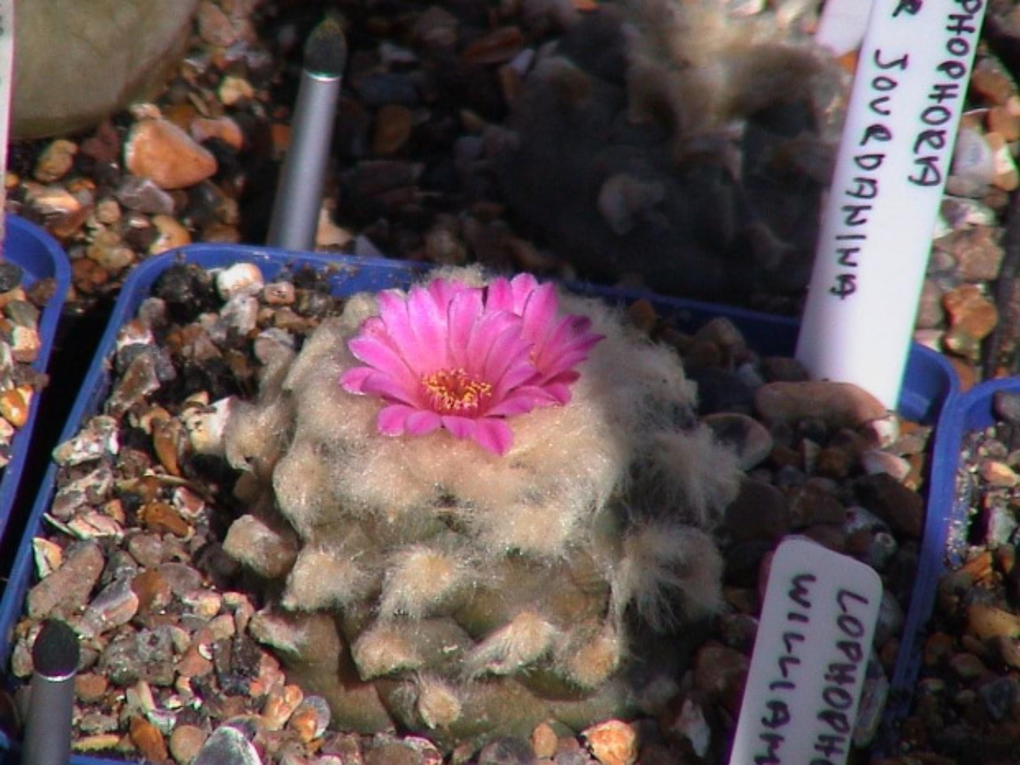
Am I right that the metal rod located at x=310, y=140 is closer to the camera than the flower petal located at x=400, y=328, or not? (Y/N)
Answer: N
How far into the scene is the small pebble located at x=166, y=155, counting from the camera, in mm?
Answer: 324 mm
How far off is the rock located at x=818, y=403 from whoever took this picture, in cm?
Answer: 27.2 cm
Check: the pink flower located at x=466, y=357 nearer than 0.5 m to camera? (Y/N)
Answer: Y
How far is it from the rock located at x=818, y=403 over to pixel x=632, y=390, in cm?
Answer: 4.2 cm
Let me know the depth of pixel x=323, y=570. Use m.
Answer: 0.232 m
